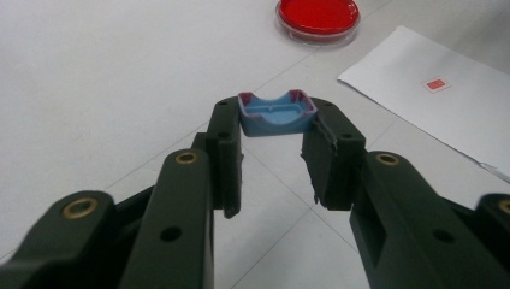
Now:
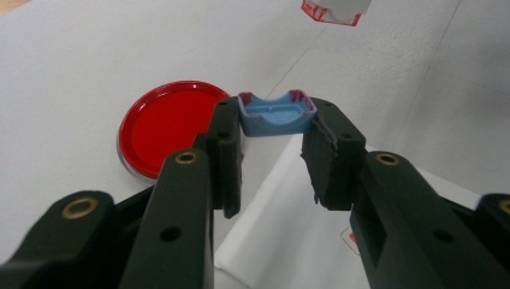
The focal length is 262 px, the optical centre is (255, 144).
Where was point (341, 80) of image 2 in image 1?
[428, 12]
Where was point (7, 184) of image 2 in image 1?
[201, 26]
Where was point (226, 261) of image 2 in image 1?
[346, 81]
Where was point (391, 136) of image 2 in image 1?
[462, 46]
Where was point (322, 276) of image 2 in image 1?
[408, 98]
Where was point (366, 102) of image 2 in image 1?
[446, 26]
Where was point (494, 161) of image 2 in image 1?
out of view
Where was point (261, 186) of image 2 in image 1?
[368, 53]
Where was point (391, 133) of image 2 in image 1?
[463, 44]
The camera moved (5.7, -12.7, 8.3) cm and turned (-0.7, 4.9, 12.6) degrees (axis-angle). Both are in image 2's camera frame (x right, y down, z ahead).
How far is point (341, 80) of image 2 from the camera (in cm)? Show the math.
Match in image 1: (428, 12)
Lens distortion: small
Corrected for the turn = (428, 12) rotated by (0.7, -4.9, -12.6) degrees = (367, -17)
Parallax in y = -17 - 80 = -97 px
Pixels from centre = -17 - 144 = -161 px
Depth = (focal length × move down - pixels from centre × move ahead) / parallax = (262 × (-12.7) - (-161) × 8.3) / (-97) = (-3327.4 - (-1336.3)) / (-97) = -1991.1 / (-97) = 20.5 cm
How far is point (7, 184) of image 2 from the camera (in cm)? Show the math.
Match in image 1: (201, 26)
Lens distortion: small
Corrected for the turn = (201, 26) rotated by (0.7, -4.9, -12.6) degrees = (151, 37)
Parallax in y = 37 - 184 = -147 px
Pixels from centre = 37 - 144 = -107 px
Depth = (focal length × move down - pixels from centre × move ahead) / parallax = (262 × (-12.7) - (-107) × 8.3) / (-147) = (-3327.4 - (-888.1)) / (-147) = -2439.3 / (-147) = 16.6 cm
